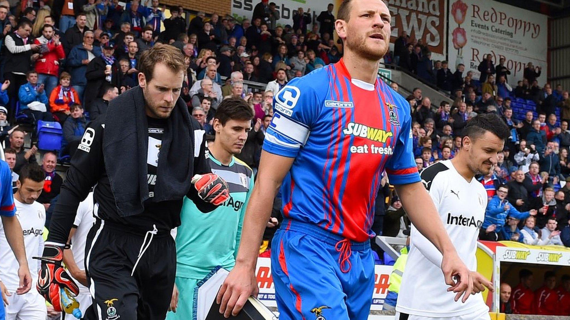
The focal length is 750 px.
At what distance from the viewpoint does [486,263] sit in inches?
490

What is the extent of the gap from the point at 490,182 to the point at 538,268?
3145 millimetres

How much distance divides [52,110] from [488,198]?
31.6 feet

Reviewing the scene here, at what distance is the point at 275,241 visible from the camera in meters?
3.69

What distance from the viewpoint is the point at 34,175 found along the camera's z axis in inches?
323

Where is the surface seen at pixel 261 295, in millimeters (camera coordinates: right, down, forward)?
(-340, 1965, 10820)

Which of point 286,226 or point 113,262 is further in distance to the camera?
point 113,262

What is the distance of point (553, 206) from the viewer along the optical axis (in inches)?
796

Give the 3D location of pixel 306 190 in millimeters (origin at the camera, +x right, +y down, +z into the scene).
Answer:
(103, 146, 3613)

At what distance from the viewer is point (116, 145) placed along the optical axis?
15.5 ft

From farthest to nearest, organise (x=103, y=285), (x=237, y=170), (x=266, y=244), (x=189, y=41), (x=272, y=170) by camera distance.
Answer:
(x=189, y=41), (x=266, y=244), (x=237, y=170), (x=103, y=285), (x=272, y=170)

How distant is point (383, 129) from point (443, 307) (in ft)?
8.51

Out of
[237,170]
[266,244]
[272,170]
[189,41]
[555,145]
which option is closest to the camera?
[272,170]

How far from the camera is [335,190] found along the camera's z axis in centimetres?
361

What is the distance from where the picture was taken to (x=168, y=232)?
5.02 meters

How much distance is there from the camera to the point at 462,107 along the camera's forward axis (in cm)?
2383

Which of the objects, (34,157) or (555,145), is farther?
(555,145)

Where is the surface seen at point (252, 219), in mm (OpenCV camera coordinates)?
(-148, 275, 3428)

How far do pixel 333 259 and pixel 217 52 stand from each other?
1675 centimetres

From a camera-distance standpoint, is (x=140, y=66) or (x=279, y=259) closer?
(x=279, y=259)

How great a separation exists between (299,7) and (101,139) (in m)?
22.5

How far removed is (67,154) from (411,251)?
9.31 metres

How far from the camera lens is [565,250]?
13961 mm
